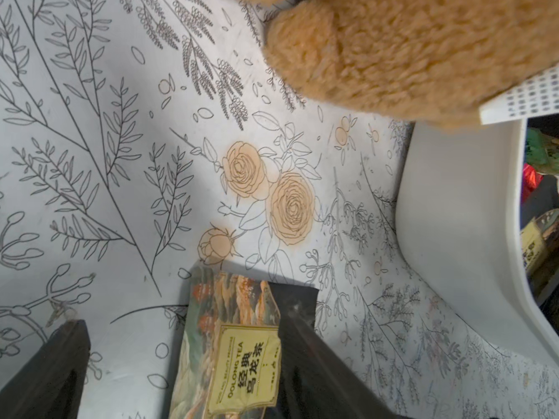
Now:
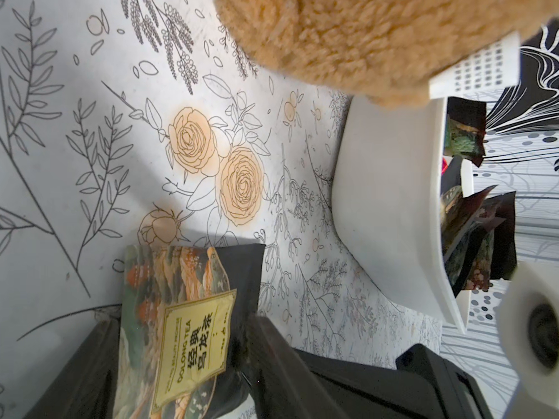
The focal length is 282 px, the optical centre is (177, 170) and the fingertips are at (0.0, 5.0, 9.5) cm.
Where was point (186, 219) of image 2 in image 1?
[239, 237]
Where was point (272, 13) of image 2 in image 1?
[314, 56]
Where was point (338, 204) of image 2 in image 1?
[402, 226]
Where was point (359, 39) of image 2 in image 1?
[398, 74]
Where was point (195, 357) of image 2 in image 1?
[245, 379]
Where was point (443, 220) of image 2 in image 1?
[540, 247]
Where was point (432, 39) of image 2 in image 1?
[473, 71]
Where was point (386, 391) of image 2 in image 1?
out of view
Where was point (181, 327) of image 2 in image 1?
[234, 347]
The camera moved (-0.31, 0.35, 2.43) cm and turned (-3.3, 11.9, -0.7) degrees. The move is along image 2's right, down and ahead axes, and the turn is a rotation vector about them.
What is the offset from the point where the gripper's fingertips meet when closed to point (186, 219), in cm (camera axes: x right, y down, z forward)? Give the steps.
In image 1: (239, 237)
Lens distortion: small
With the camera's turn undone = (239, 237) rotated by (3.3, -11.9, 0.7) degrees = (178, 219)
Disparity in x = 178 - 186 = -8 px, too small to triangulate
Depth by eye ~ 12.3 cm
Right of the camera = (x - centre x) * depth / focal length = (186 - 177) * 12.3 / 282 = 0.4 cm
Down from the camera = (y - centre y) * depth / focal length = (219 - 170) * 12.3 / 282 = 2.1 cm
Offset = (right, down, depth) - fingertips = (0.4, 2.1, 12.3) - (0.0, 5.0, 9.5) = (0.4, -2.9, 2.8) cm
Would closing now pinch that exact spot? no
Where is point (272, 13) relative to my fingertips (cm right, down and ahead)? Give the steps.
In image 1: (314, 56)
Lens distortion: small
With the camera's turn undone = (314, 56) rotated by (3.3, -11.9, 0.7) degrees = (251, 47)
Disparity in y = 47 - 13 = 34 px
Pixels from centre = 47 - 170 = -123 px
Depth = (focal length * move down - pixels from centre * move ahead) / disparity = (282 * 0.35 - (-123) * 2.43) / 34 = (98.7 - (-298.89)) / 34 = 397.59 / 34 = 11.7 cm
Right of the camera ~ 4.0 cm
Down from the camera ~ -6.1 cm
Offset = (right, down, depth) - fingertips = (4.0, -6.1, 11.7) - (0.0, 5.0, 9.5) = (4.0, -11.1, 2.2) cm
Would closing now pinch that exact spot? no
